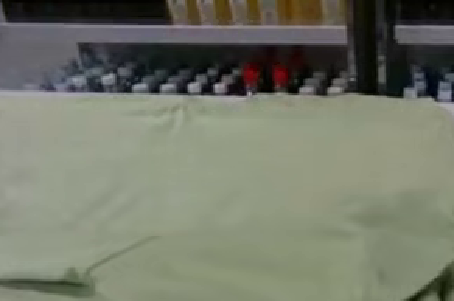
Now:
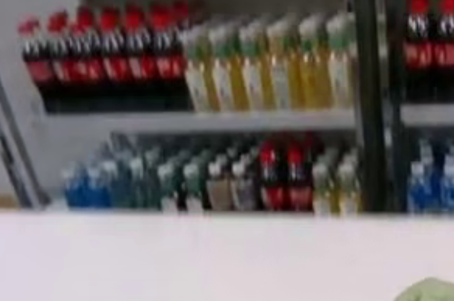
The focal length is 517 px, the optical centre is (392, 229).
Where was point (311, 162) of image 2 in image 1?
[298, 84]
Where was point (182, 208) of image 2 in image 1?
hidden
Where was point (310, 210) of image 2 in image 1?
hidden
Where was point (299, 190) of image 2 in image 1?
hidden
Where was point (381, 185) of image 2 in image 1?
hidden
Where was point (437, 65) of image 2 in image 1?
out of view
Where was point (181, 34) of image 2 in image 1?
out of view
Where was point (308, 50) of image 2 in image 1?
out of view
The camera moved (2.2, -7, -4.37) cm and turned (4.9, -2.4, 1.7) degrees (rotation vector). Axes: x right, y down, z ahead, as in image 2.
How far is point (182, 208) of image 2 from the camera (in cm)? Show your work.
In image 1: hidden, so can't triangulate
Depth by eye ≈ 144.8 cm
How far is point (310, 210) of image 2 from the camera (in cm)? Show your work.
In image 1: hidden, so can't triangulate
Depth by eye ≈ 138.9 cm
